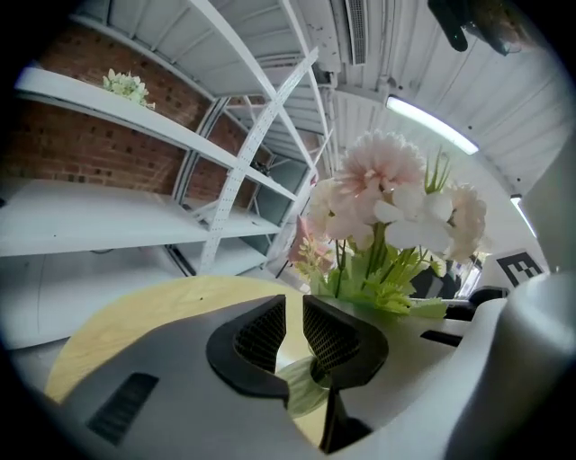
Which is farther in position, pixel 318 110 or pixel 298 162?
pixel 298 162

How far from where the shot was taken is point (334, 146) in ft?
8.520

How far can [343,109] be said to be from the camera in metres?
1.799

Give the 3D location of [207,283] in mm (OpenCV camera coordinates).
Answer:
(-182, 117, 259)

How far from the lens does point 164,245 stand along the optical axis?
3.028 feet

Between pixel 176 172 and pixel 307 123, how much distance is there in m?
1.396

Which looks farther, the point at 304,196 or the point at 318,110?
the point at 304,196

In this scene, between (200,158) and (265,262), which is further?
(265,262)

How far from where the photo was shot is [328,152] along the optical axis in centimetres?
296.2

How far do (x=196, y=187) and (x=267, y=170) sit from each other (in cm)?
66.2

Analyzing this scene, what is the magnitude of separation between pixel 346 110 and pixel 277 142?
170.5 centimetres

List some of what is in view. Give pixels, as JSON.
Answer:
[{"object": "vase", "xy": [304, 395]}]

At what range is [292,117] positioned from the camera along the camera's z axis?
4.237ft

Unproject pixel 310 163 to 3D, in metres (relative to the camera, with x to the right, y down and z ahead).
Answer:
(0.214, -0.719, 1.364)

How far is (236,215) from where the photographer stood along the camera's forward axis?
123.2cm

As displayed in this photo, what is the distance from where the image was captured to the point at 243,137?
1.196 meters

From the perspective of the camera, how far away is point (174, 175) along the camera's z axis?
811 mm

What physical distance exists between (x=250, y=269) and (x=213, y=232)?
96.6cm
